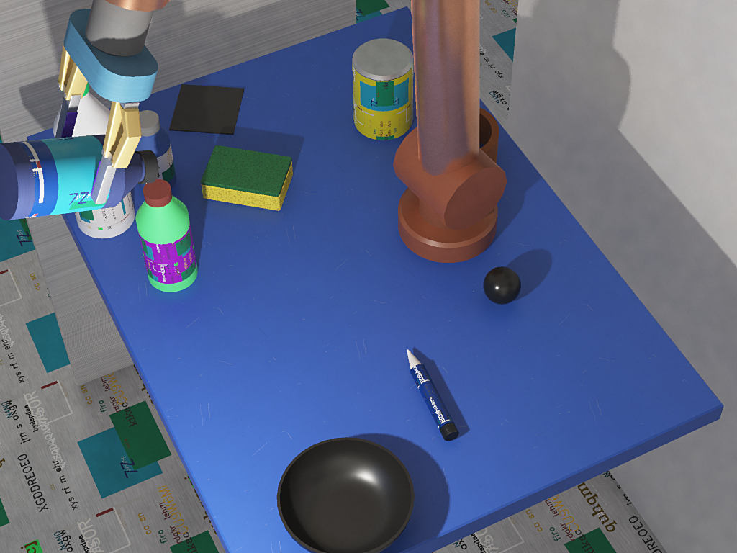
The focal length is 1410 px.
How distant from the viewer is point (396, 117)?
5.689 feet

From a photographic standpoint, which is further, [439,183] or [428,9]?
[439,183]

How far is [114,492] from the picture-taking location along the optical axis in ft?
7.736

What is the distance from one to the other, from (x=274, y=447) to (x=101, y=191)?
395 millimetres

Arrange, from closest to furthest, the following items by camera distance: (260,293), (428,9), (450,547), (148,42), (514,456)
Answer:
(428,9), (514,456), (260,293), (148,42), (450,547)

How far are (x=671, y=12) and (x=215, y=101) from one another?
57.9 centimetres

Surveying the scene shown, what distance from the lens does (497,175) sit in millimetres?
1572

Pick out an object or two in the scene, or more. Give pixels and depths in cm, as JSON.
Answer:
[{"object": "can", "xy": [383, 88], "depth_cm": 169.1}, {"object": "bottle", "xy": [166, 238], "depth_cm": 154.6}]

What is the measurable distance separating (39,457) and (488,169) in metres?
1.176

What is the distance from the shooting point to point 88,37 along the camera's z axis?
114.6cm

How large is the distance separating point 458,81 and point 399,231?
0.899 feet

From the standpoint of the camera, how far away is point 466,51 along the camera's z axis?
141.2 centimetres

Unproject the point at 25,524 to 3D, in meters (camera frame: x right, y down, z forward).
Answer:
(-0.565, 0.408, 2.322)

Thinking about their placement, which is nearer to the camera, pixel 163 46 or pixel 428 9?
pixel 428 9

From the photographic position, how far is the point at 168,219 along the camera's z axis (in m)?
1.536

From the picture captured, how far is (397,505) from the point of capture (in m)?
1.423

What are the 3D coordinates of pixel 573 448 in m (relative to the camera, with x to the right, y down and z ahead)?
(0.216, 0.180, 1.480)

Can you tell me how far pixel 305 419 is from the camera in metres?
1.507
